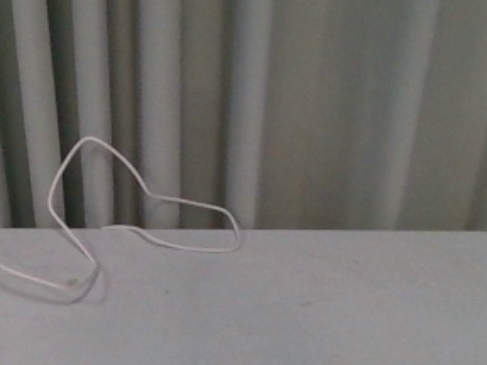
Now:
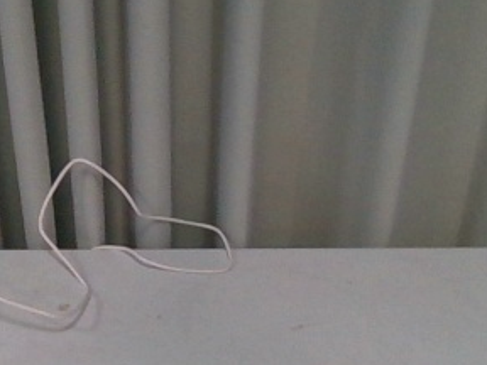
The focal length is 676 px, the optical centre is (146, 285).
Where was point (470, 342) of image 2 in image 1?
[478, 321]
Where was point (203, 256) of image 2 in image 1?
[212, 235]
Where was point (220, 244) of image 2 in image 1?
[229, 224]
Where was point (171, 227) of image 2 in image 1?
[180, 207]
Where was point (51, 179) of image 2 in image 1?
[61, 159]
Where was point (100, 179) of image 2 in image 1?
[110, 158]
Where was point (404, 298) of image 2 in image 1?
[413, 278]
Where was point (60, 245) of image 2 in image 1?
[69, 224]
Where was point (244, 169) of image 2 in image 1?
[253, 150]
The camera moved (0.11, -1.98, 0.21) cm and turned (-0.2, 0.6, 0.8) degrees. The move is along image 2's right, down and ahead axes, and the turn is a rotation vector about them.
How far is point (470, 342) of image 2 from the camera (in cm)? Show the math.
Match in image 1: (478, 321)
Lens distortion: small
Corrected for the turn = (478, 321) rotated by (0.2, -0.6, -0.8) degrees = (470, 314)
Shift in y = 314 - 342 = -28 px
Pixels from centre = 314 - 285 = 29 px
Depth = (focal length · move down - pixels from centre · move ahead) / shift = (676 · (-1.98) - 29 · 0.21) / (-28) = (-1338.48 - 6.09) / (-28) = -1344.57 / (-28) = 48.0 cm
